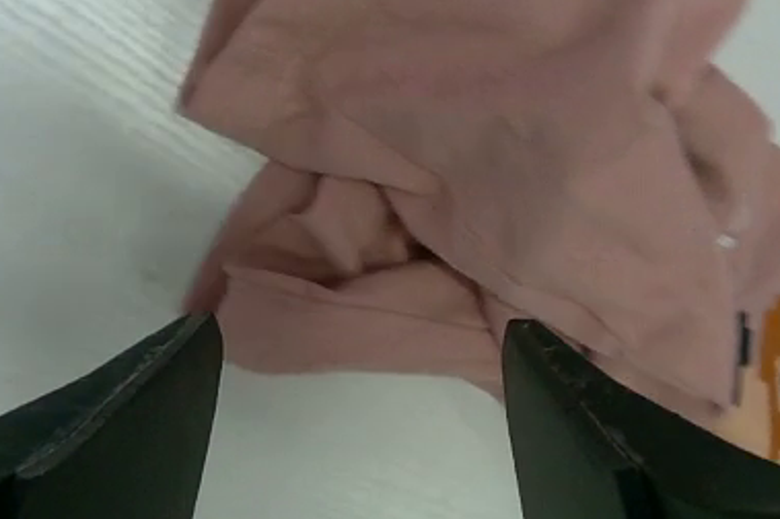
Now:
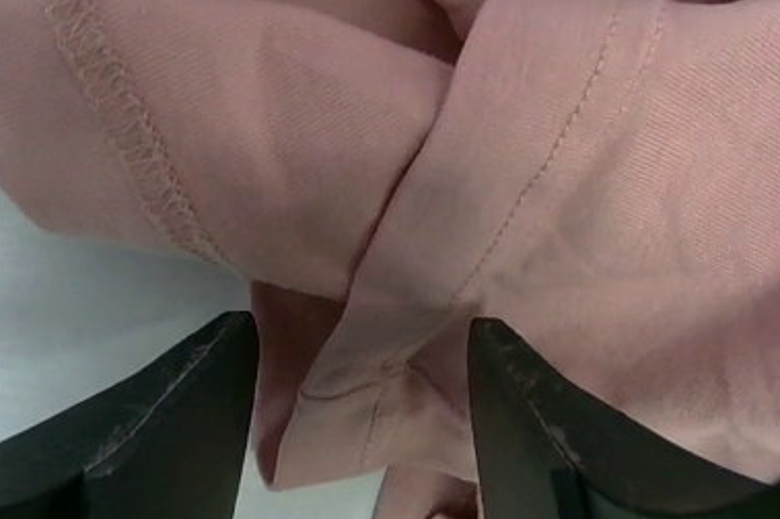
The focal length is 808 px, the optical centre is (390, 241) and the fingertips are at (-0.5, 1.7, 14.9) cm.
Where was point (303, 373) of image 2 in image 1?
[233, 28]
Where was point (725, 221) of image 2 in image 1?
out of view
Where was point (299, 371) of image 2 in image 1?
[231, 25]
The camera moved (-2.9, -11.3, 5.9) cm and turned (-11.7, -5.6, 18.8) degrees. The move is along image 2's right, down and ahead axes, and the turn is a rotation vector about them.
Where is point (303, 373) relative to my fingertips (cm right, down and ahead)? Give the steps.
Match in image 1: (233, 28)
Lens distortion: small
With the camera's turn undone = (233, 28) rotated by (11.7, 5.6, -18.8) degrees = (214, -98)
Disparity in y = -98 - 373 = -471 px
Pixels from centre = -98 - 241 = -339 px
Depth = (focal length · move down - pixels from centre · move ahead) / disparity = (808 · (-11.3) - (-339) · 5.9) / (-471) = (-9130.4 - (-2000.1)) / (-471) = -7130.3 / (-471) = 15.1 cm
Right of the camera = (x - centre x) · depth / focal length = (303 - 390) · 15.1 / 808 = -1.6 cm
Down from the camera = (y - centre y) · depth / focal length = (373 - 241) · 15.1 / 808 = 2.5 cm
Offset = (right, down, depth) - fingertips = (-1.6, 2.5, 15.1) - (-0.5, 1.7, 14.9) = (-1.1, 0.8, 0.2) cm
Would the fingertips close on that exact spot? yes
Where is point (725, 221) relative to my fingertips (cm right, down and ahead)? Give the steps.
Match in image 1: out of view, so can't triangulate
Depth by eye ≈ 13.3 cm
Right of the camera = (x - centre x) · depth / focal length = (725 - 390) · 13.3 / 808 = 5.5 cm
Down from the camera = (y - centre y) · depth / focal length = (221 - 241) · 13.3 / 808 = -0.3 cm
Offset = (right, down, depth) - fingertips = (5.5, -0.3, 13.3) - (-0.5, 1.7, 14.9) = (6.0, -2.0, -1.6) cm
Would the fingertips close on that exact spot? no
